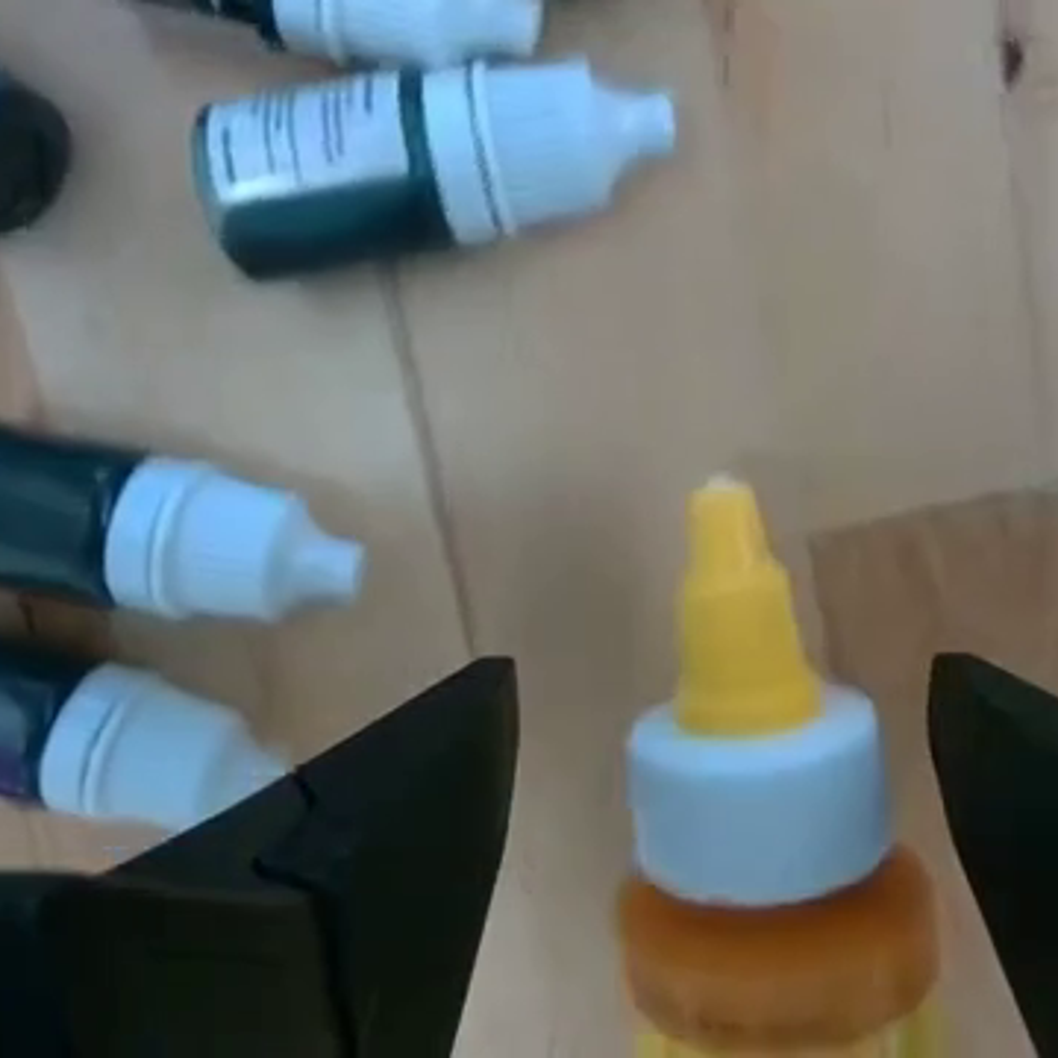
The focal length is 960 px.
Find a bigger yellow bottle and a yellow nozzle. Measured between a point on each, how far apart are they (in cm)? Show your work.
Bigger yellow bottle: pixel (777, 936), depth ~ 9.2 cm
Yellow nozzle: pixel (745, 677), depth ~ 9.6 cm
Difference in the image plane ~ 2.5 cm
Depth difference = 9.6 - 9.2 = 0.4 cm
Total distance = sqrt(difference in the image plane**2 + depth difference**2) = sqrt(2.5**2 + 0.4**2) = 2.5 cm
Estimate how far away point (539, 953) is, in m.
0.126
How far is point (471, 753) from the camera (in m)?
0.086
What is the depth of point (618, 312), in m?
0.113
